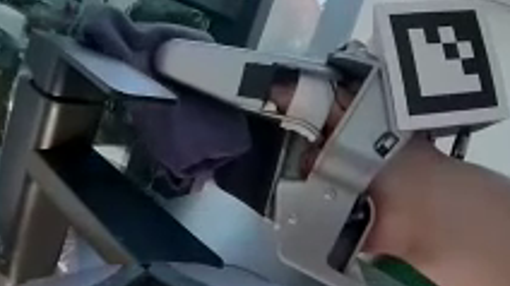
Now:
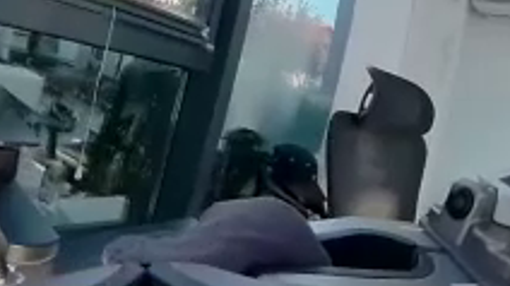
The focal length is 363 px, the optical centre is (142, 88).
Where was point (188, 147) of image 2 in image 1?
hidden
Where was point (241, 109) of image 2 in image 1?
hidden
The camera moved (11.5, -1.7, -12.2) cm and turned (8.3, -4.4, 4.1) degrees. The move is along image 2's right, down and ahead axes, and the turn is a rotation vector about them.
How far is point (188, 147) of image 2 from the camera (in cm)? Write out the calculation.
Same point in image 1: hidden, so can't triangulate
Depth by eye ≈ 109.6 cm
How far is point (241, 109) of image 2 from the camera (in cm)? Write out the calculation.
Same point in image 1: hidden, so can't triangulate
Depth by eye ≈ 141.0 cm
